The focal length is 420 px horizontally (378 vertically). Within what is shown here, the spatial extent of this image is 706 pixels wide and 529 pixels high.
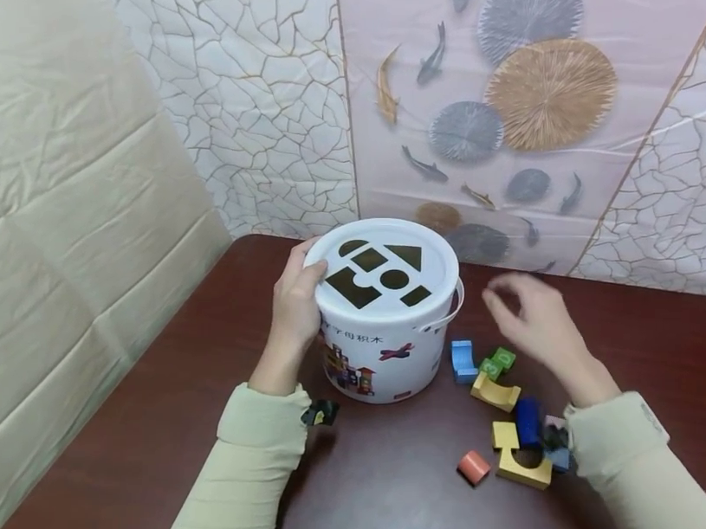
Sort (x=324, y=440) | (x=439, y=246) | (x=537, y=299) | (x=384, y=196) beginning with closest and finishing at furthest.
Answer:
(x=537, y=299), (x=439, y=246), (x=324, y=440), (x=384, y=196)

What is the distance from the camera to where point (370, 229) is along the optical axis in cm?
53.8

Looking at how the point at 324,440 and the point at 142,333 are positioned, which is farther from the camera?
the point at 142,333

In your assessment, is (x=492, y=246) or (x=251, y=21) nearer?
(x=251, y=21)

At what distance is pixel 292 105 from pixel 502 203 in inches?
13.57

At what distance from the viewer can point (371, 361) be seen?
1.628 ft

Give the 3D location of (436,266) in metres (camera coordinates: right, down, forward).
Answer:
(0.099, 0.002, 0.489)

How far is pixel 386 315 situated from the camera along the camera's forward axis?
450 mm

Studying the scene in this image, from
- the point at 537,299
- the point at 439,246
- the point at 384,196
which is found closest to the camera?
the point at 537,299

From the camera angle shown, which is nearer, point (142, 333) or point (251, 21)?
point (251, 21)

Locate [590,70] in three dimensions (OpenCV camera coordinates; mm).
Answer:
(267, -245, 427)

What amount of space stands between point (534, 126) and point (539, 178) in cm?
9.5

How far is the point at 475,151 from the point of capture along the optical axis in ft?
1.826

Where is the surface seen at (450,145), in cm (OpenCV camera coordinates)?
(13.5, -18.5, 56.3)

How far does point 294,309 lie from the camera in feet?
1.477

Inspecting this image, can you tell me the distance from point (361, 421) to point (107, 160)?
48.9cm

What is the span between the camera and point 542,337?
0.418 m

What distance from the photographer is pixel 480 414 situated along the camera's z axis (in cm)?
56.7

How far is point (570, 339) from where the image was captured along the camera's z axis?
414mm

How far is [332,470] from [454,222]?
43.5 cm

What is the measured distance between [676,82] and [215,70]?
0.574 m

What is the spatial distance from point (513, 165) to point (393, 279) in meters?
0.259

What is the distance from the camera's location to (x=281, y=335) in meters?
0.453
